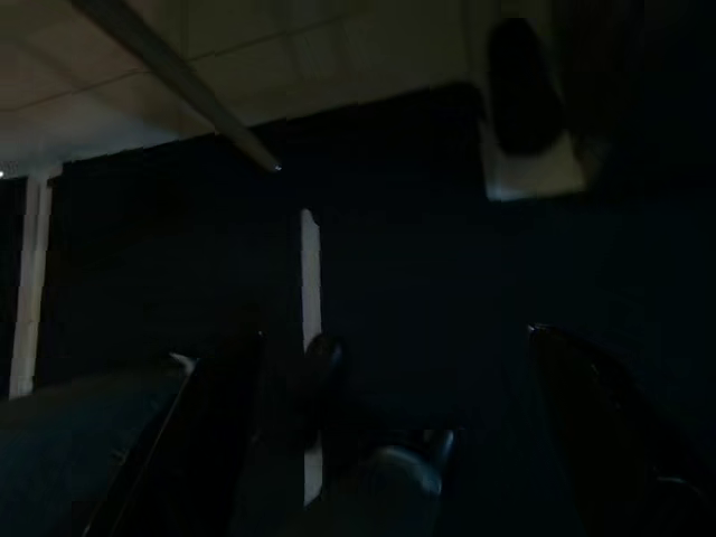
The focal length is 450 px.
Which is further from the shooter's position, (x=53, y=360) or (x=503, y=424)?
(x=53, y=360)

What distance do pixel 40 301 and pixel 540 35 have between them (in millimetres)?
997

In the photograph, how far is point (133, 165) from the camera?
2.835 ft

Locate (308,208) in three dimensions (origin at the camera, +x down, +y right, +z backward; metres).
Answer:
(-0.081, -0.078, -0.705)

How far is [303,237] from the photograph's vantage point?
695 mm

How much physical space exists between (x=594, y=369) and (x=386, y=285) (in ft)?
1.817

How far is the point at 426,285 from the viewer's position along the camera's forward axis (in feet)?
2.021

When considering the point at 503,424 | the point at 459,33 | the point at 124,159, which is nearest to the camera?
the point at 503,424

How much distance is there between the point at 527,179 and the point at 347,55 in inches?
14.63

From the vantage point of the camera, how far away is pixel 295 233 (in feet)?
2.304

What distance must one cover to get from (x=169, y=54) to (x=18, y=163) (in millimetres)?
685

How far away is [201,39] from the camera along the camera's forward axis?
0.884 meters

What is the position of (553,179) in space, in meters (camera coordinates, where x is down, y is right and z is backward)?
(-0.105, 0.252, -0.585)

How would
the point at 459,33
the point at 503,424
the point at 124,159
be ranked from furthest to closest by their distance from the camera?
the point at 124,159, the point at 459,33, the point at 503,424

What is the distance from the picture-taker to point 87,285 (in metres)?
0.837

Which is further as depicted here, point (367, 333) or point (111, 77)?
point (111, 77)

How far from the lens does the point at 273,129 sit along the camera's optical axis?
768 mm

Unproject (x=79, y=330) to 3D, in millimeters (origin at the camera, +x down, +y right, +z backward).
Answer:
(127, -507, -819)

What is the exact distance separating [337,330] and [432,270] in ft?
0.521

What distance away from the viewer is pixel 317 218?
0.695m

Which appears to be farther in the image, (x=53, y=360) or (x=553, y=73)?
(x=53, y=360)

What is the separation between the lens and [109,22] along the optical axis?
19.58 inches

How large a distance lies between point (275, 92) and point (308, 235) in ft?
0.928
